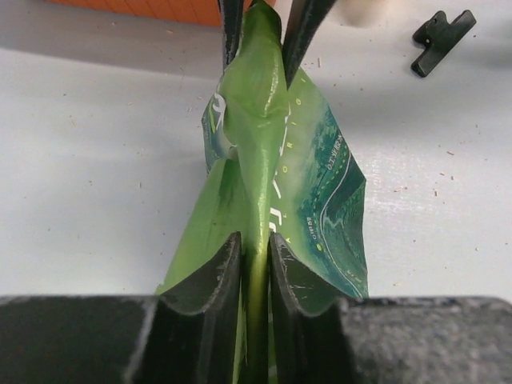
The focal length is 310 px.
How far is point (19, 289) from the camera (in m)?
0.33
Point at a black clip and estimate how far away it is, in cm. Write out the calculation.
Pixel: (440, 35)
Edges: (423, 24), (450, 49)
Apparent size = √((450 - 423)² + (49 - 24)²) = 37 px
Actual size ≈ 4.5 cm
Depth = focal length · actual size / apparent size = 310 · 4.5 / 37 = 37.7 cm
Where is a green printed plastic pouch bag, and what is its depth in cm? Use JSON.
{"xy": [302, 195], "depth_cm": 20.6}
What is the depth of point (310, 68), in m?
0.37
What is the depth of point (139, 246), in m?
0.34
